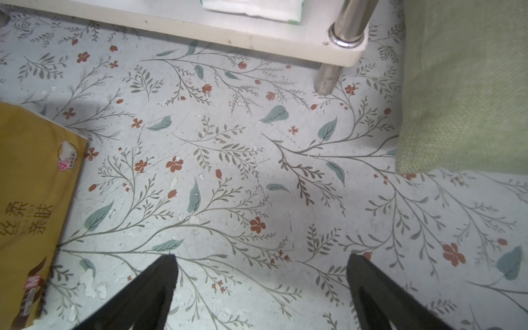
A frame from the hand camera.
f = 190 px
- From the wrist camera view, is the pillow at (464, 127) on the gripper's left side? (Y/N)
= N
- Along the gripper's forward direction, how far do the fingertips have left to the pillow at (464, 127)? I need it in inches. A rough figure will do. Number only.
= 2
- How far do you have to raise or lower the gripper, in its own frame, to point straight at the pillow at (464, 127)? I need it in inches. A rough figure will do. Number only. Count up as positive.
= 2
